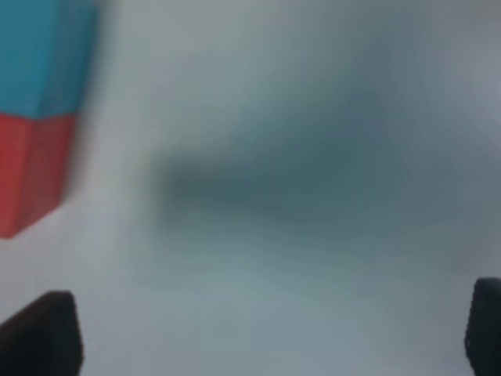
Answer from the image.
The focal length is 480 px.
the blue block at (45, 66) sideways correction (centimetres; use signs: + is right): -7
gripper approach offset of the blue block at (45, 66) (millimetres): 61
